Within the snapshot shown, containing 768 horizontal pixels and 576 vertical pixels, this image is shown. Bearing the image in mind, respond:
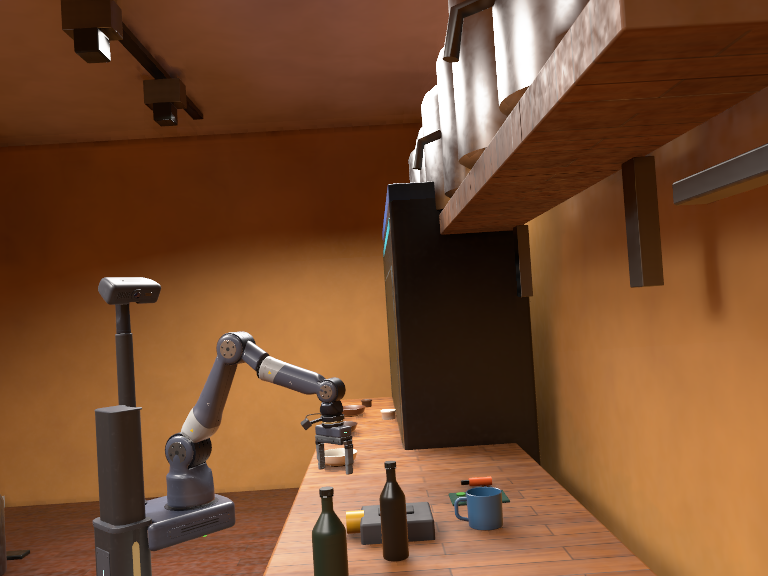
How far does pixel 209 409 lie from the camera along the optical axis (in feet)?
6.921

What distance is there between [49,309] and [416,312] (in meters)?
4.403

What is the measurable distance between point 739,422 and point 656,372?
44.5 centimetres

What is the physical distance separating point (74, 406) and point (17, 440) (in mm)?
580

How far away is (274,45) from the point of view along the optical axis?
4.269 m

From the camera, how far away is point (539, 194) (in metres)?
2.076

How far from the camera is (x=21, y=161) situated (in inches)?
244.17

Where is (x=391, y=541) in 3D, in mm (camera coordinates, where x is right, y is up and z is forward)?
(19, -627, 1713)

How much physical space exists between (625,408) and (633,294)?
0.395 meters

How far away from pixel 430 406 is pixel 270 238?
138.86 inches

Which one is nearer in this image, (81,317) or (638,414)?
(638,414)

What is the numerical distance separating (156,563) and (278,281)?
2.592 metres

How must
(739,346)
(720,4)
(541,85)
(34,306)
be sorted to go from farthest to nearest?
(34,306), (739,346), (541,85), (720,4)

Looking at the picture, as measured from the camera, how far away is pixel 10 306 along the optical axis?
616.0cm

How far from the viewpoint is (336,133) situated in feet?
20.515

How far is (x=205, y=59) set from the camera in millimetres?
4428

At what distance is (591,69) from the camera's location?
0.960m

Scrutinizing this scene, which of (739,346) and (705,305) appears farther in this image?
(705,305)

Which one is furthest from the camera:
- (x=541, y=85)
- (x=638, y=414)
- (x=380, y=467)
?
(x=380, y=467)

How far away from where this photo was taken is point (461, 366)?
10.035 feet

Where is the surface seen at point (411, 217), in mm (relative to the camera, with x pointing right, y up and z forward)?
(122, 313, 3076)

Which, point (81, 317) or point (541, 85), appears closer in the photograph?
point (541, 85)

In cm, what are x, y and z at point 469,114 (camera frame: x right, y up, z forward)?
(23.9, 48.6, 193.8)
